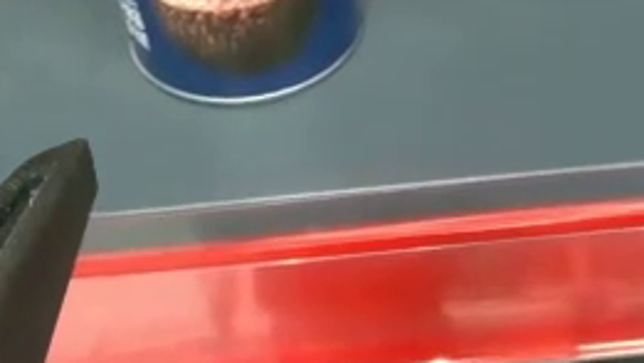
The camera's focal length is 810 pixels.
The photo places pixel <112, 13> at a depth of 25.5 centimetres.
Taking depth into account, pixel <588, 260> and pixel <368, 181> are 5.7 centimetres apart.
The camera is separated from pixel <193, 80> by 21.7 centimetres.
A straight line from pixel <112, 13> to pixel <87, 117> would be 4.7 centimetres long.
